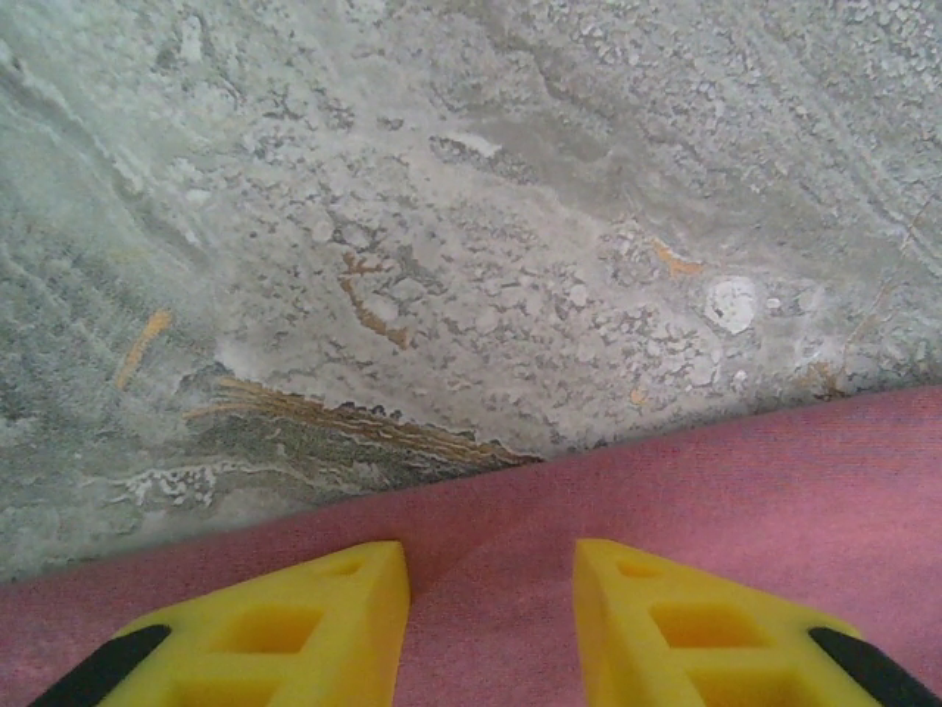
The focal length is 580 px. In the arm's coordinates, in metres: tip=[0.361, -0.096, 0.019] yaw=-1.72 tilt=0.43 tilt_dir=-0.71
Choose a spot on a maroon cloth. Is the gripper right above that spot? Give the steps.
Maroon cloth: at (736, 472)
Going straight down, the gripper lands at: (484, 567)
Error right in the picture: about 0.046 m
Error up in the picture: about 0.013 m
Picture right, in the arm's axes = (cos(yaw), sin(yaw)) = (cos(-1.72), sin(-1.72)) = (-0.149, -0.989)
Picture up, in the arm's axes = (-sin(yaw), cos(yaw)) = (0.989, -0.149)
Move = error right * picture right + error up * picture up = 0.046 * (-0.149, -0.989) + 0.013 * (0.989, -0.149) = (0.006, -0.047) m
Goal = tip + move = (0.361, -0.096) + (0.006, -0.047) = (0.367, -0.143) m
Length of the move = sqrt(0.006^2 + (-0.047)^2) = 0.047 m
Lined up (within 0.02 m)? 0.047 >= 0.02, so no
